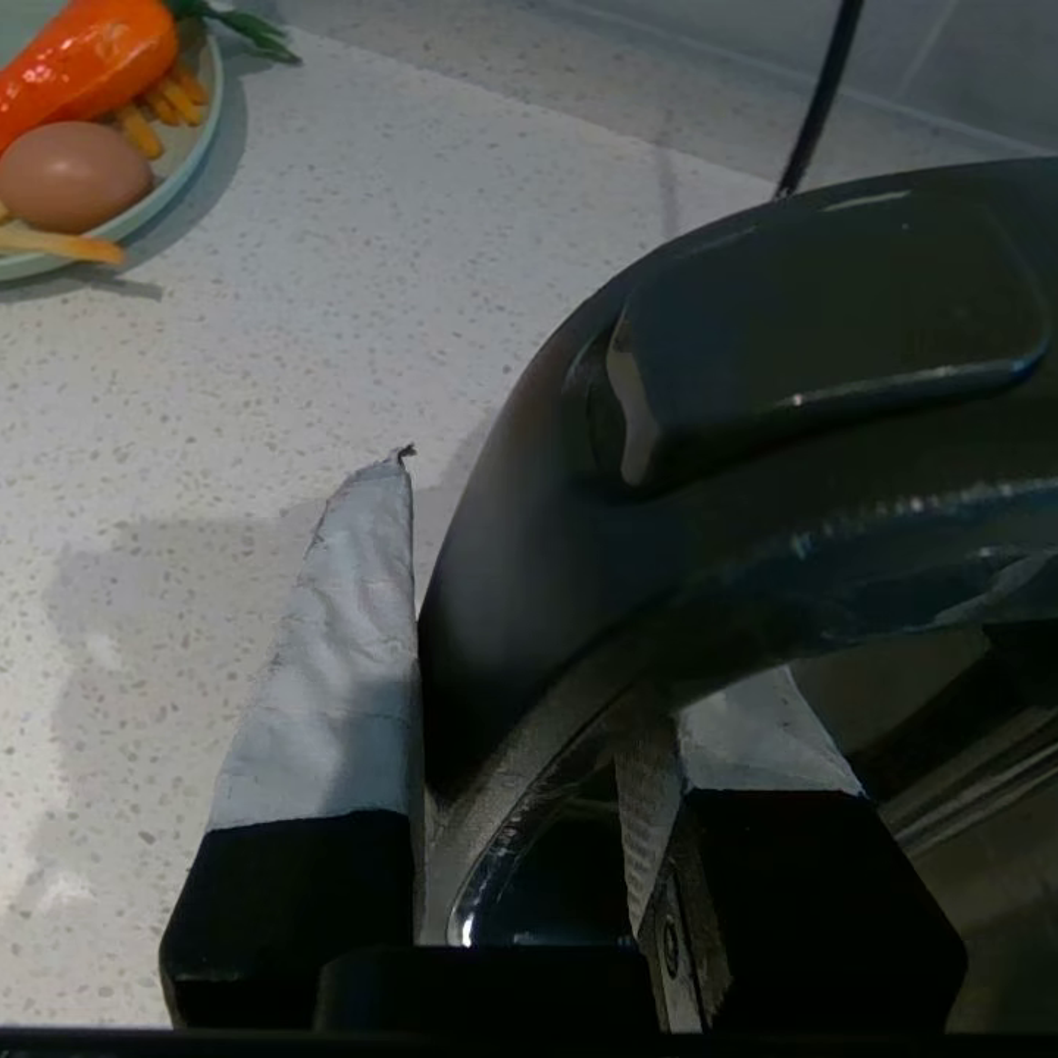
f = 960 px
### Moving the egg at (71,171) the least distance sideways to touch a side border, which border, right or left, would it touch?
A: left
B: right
A

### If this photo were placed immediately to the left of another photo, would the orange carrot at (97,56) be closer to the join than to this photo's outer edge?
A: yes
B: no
B

